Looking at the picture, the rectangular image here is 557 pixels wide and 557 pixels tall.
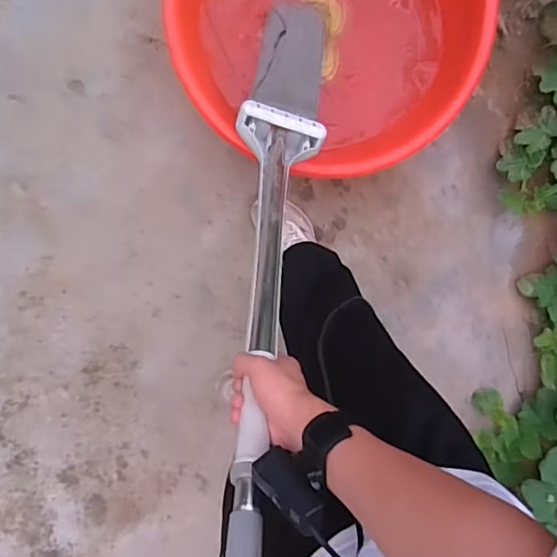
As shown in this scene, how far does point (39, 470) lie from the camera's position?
1282 mm

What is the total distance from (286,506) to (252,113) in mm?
624

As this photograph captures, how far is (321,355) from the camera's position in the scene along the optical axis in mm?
696

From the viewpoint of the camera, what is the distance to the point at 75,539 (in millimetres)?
1315

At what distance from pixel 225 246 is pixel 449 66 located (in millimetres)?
614

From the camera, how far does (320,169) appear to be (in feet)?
3.539

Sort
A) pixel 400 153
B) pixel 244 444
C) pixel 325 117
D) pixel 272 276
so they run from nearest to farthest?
pixel 244 444 → pixel 272 276 → pixel 400 153 → pixel 325 117

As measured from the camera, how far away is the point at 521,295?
1339mm

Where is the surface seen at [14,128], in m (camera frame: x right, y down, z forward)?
(-0.597, -0.339, 1.145)

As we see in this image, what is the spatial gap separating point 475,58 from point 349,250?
0.477 m

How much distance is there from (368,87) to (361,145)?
14.6cm

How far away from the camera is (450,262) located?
130.9 centimetres

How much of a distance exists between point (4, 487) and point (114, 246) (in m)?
0.671

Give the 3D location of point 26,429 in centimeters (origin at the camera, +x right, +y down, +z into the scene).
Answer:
(-62.1, 37.0, 125.6)

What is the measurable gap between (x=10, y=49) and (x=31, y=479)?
1026 millimetres

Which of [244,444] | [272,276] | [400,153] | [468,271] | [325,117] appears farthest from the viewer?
[468,271]

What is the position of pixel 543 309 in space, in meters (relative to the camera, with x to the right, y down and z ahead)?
(0.638, 0.073, 1.310)

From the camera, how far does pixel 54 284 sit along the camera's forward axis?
1205 millimetres

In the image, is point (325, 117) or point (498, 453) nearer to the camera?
point (325, 117)

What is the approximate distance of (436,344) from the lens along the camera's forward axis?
134.1 centimetres

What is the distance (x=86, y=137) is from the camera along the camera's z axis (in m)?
1.166

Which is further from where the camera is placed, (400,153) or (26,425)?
(26,425)
